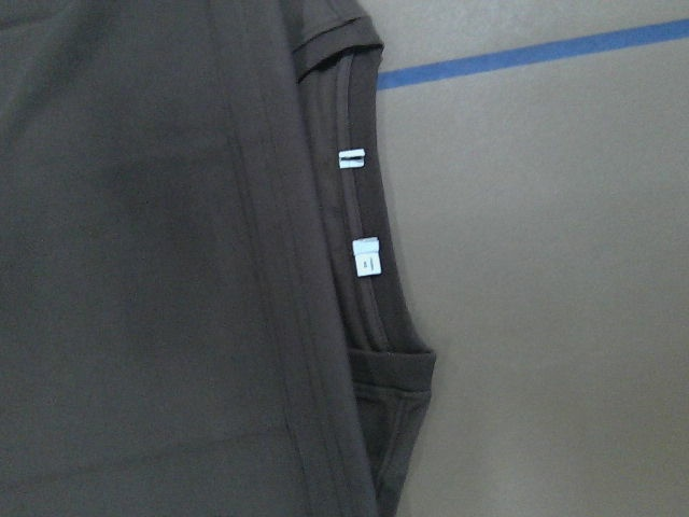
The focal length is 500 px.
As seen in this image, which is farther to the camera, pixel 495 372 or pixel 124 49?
pixel 124 49

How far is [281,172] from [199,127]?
5.7cm

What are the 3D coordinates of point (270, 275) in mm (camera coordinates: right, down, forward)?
(-39, 10, 261)

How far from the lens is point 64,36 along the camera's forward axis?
29.7 cm

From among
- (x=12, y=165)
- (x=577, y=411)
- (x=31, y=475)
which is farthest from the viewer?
(x=12, y=165)

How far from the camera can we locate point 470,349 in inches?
9.71

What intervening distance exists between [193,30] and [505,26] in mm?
174

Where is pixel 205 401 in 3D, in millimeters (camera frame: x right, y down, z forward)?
(-73, 75, 258)

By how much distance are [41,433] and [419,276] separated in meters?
0.219

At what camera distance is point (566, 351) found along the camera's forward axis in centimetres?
24.2

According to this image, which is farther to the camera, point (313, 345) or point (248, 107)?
point (248, 107)

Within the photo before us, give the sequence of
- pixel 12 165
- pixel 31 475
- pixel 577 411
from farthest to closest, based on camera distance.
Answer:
pixel 12 165
pixel 31 475
pixel 577 411

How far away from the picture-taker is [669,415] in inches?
9.14

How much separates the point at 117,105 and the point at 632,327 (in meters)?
0.299

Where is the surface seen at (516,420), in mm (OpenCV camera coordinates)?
(82, 79, 240)

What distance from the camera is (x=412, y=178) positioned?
10.27 inches

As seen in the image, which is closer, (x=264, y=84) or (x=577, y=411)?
(x=577, y=411)

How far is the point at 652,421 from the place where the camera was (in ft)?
0.763

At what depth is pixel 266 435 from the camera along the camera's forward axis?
25.1 cm

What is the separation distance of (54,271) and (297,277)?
0.459ft

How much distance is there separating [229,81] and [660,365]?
0.265m

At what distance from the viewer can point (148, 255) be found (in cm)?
27.3

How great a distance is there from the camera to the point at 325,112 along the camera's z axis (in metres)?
0.268
